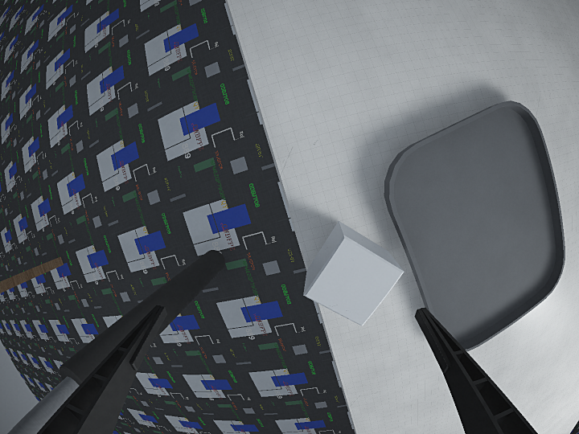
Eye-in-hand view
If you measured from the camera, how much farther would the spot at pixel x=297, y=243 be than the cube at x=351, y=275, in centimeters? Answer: Approx. 78 cm.
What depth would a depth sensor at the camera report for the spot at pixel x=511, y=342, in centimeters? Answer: Approx. 20 cm.
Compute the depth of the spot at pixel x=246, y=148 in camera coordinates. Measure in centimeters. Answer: Approx. 90 cm.
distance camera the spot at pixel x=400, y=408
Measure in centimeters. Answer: Approx. 23 cm.
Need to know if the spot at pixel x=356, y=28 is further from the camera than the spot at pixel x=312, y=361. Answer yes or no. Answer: No.
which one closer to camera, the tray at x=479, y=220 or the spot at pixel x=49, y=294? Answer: The tray at x=479, y=220.
